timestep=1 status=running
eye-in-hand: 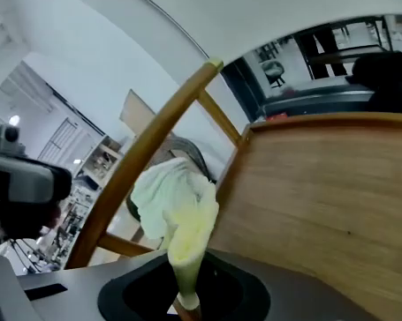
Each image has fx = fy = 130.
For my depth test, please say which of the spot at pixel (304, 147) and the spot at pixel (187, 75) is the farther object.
spot at pixel (187, 75)
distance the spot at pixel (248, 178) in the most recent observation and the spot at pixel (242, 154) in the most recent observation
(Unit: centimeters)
4.7
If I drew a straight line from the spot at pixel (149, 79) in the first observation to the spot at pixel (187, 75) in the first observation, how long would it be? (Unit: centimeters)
17.6
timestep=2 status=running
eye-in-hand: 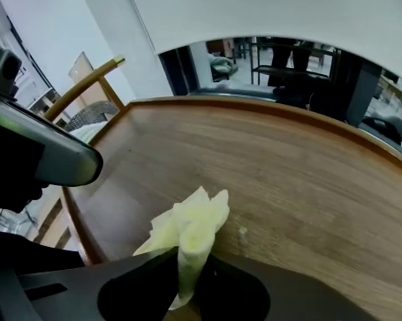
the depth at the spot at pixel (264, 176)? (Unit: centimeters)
13.0
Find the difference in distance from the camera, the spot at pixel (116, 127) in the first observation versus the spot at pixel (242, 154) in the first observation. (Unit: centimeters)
121.6
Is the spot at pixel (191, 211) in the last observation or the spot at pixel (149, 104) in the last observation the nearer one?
spot at pixel (191, 211) in the last observation
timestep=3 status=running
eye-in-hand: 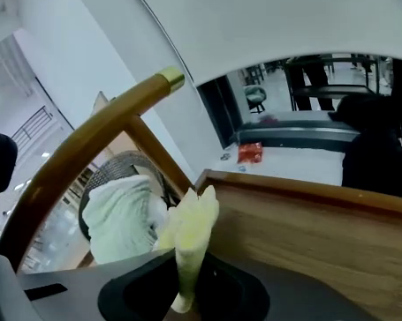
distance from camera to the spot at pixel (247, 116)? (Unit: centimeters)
92.9
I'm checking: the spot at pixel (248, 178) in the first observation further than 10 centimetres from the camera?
yes
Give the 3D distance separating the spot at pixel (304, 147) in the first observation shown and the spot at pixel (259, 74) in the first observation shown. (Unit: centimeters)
91.0
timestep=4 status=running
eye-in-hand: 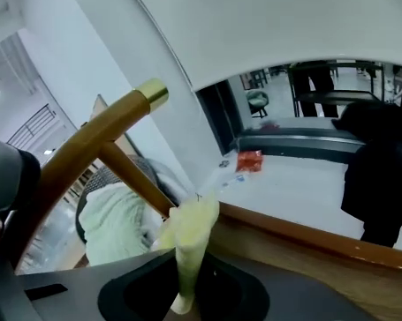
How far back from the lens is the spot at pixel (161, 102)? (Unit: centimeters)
13.0
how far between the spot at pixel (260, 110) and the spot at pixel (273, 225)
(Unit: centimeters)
129.9
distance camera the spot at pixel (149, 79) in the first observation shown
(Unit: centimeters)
54.1
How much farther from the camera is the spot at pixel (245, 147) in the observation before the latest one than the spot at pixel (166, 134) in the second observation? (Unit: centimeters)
44.1
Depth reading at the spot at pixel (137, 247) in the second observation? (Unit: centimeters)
10.9
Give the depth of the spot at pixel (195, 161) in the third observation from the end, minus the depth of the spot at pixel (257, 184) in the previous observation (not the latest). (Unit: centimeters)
4.0
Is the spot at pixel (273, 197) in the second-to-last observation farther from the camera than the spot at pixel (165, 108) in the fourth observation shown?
no
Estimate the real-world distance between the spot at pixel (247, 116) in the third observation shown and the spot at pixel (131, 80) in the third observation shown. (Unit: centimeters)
77.0
